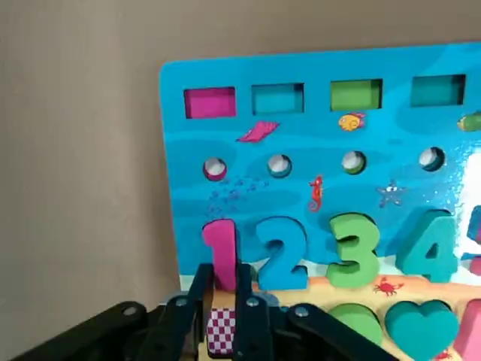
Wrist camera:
[request] Say whether the toy board near (x=325, y=169) is less than 10 cm from the pincer tips. Write 1 for yes and 0 for no.
[reply] 1
